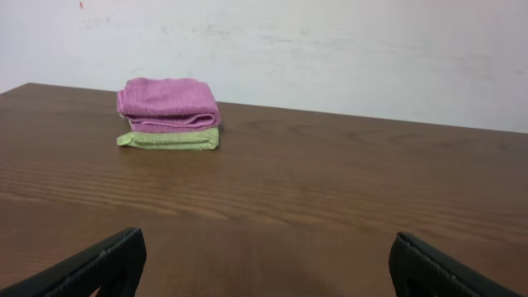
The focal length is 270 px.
end effector lateral offset to the purple cloth at pixel [167, 106] ... Left 158 mm
lateral correction for the lime-green cloth at pixel [199, 140] ... Left
fingertips to the lime-green cloth at pixel [199, 140] along approach axis ... 329 mm
the purple cloth at pixel [167, 106] approach depth from the jaw tips ... 344 mm
